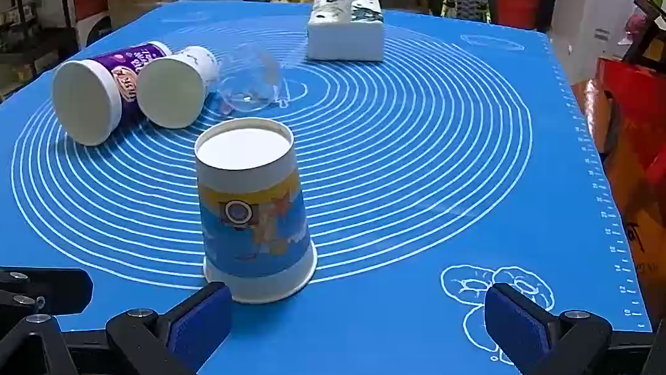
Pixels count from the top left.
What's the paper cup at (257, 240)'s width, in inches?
I'd put it at 2.1 inches.
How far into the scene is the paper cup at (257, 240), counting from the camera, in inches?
Estimated at 9.0 inches.
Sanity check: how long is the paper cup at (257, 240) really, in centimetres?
Estimated 10.0 centimetres.
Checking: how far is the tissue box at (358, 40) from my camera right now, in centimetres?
51.9 centimetres from the camera.
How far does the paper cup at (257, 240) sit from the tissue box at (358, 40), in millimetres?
Approximately 351 millimetres.
